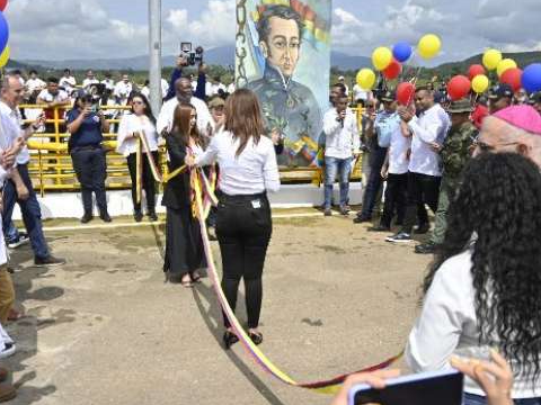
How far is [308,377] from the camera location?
411 centimetres

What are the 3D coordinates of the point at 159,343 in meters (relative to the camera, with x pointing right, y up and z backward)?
(-0.94, -1.19, -4.56)

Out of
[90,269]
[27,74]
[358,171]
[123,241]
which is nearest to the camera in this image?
[90,269]

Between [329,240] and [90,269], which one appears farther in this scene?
[329,240]

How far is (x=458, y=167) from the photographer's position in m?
6.61

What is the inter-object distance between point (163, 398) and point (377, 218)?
610 centimetres

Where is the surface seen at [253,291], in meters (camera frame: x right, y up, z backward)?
(-0.14, -0.73, -4.44)

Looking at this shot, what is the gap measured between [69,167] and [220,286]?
612 cm

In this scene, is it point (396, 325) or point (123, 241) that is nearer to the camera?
point (396, 325)

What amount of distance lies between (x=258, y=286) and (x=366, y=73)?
662 centimetres

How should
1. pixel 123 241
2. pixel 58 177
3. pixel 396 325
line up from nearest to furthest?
pixel 396 325
pixel 123 241
pixel 58 177

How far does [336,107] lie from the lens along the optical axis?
8951 mm

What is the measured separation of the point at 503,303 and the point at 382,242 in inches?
241

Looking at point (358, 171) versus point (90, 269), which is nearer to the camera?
point (90, 269)

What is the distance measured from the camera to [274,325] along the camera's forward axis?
4997 millimetres

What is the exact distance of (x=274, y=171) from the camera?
14.2 feet

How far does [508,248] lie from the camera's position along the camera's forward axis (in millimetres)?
1787

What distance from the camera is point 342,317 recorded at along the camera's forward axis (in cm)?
523

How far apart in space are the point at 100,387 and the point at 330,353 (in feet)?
5.99

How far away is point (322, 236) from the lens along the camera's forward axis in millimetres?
7951

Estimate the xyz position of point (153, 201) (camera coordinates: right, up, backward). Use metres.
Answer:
(-1.84, 0.01, -8.52)

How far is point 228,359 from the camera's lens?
4.35 metres

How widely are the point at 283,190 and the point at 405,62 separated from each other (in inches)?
116
